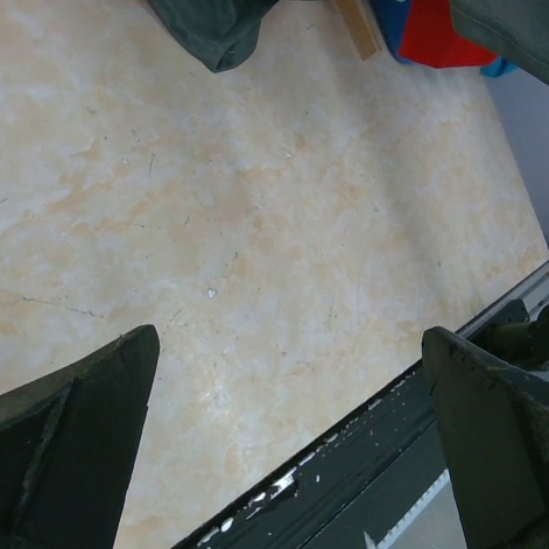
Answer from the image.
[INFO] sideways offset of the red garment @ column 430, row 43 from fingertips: Right 10.2 centimeters.
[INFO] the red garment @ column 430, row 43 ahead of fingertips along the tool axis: 26.8 centimeters.
